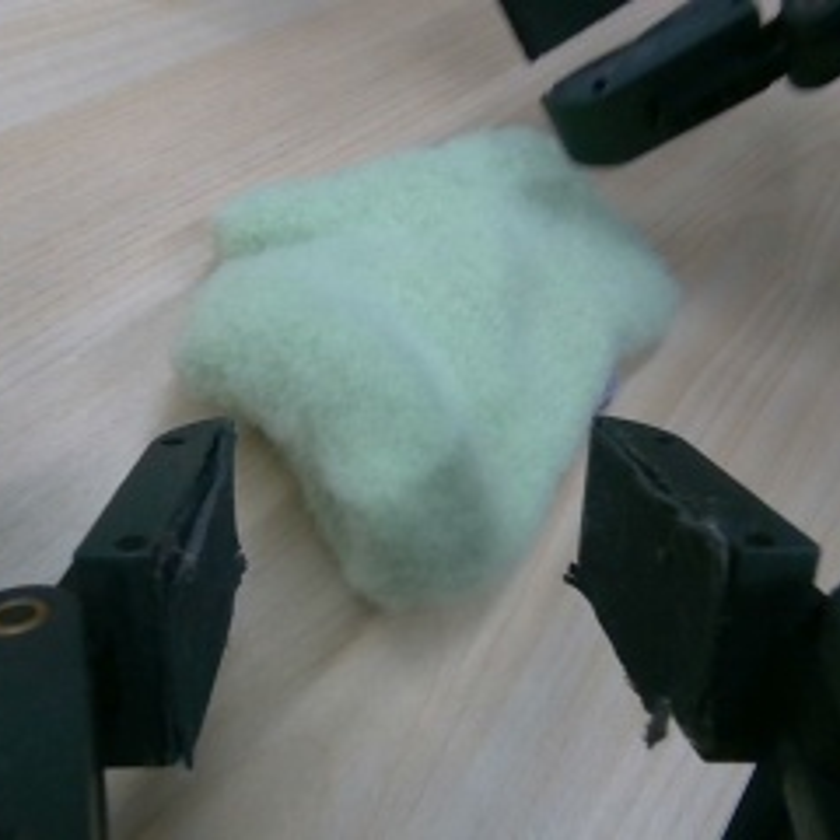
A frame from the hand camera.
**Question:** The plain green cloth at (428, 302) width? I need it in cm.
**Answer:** 7.3

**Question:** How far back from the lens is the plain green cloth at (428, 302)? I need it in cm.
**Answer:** 13.4

